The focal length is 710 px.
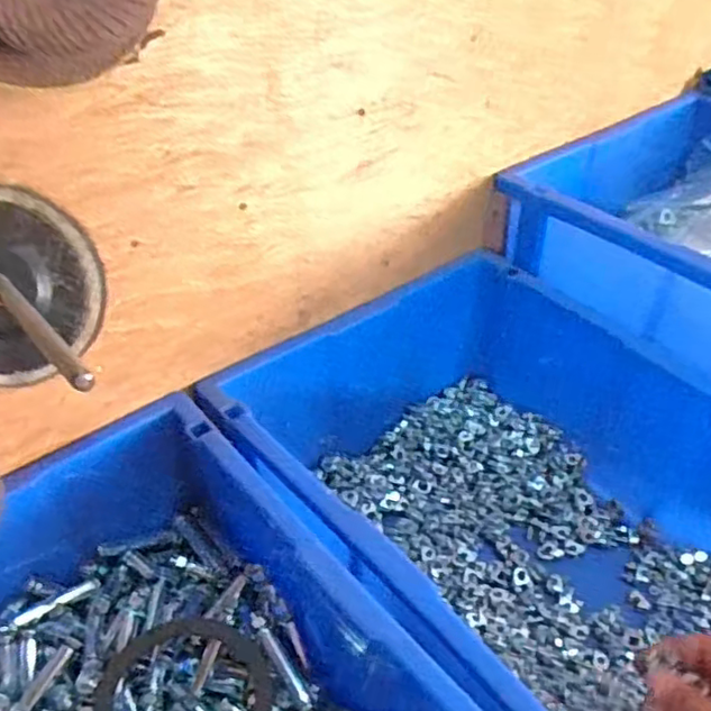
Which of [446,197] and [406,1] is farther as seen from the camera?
[446,197]

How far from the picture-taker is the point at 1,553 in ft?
1.478

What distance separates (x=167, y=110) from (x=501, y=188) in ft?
0.971

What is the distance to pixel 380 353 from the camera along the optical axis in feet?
2.011

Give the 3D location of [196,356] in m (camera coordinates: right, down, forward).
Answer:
(-0.112, 0.005, 0.506)

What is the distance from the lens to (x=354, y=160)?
51.1cm

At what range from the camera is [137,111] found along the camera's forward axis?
1.325 feet

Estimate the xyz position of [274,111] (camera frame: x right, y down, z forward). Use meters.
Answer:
(-0.048, -0.143, 0.455)

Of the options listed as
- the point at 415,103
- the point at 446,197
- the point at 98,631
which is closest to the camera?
the point at 98,631

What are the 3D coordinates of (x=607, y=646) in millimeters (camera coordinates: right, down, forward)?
(188, 219, 496)

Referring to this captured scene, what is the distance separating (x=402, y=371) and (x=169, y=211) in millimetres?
273

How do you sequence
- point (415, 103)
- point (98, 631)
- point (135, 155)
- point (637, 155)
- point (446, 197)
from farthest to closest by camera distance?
point (637, 155) > point (446, 197) > point (415, 103) > point (98, 631) > point (135, 155)

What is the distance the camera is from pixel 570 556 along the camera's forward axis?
1.856 feet

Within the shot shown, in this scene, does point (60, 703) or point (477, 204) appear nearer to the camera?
point (60, 703)

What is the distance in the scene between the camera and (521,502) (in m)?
0.601

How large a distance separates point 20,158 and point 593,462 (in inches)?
18.91

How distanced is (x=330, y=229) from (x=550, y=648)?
0.346m

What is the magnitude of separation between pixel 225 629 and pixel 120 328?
20.8cm

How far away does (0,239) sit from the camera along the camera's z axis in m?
0.352

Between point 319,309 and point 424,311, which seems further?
point 424,311

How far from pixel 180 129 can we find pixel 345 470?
31.6cm

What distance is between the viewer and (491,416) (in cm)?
65.7

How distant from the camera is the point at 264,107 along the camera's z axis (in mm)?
449
